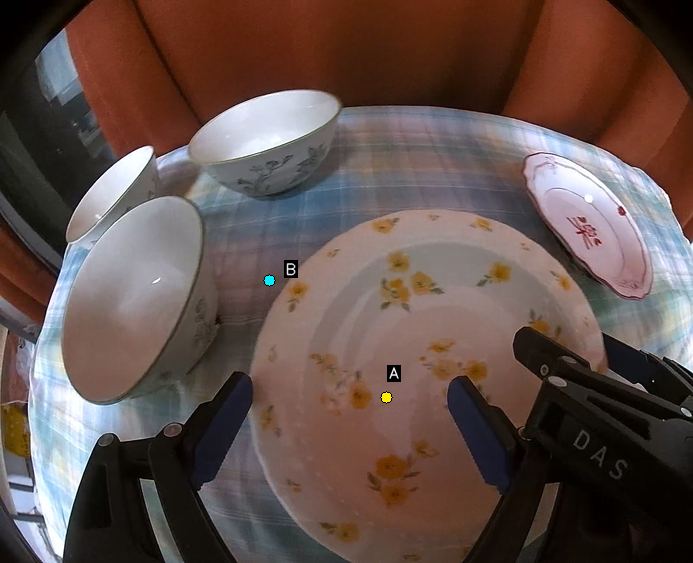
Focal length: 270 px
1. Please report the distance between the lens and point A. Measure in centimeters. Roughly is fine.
Point A has a depth from the camera of 13 centimeters.
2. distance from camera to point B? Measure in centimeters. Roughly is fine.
From where the picture was taken, point B is about 17 centimeters away.
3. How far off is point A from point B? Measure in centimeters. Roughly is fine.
A string stretched from point B to point A would measure 11 centimeters.
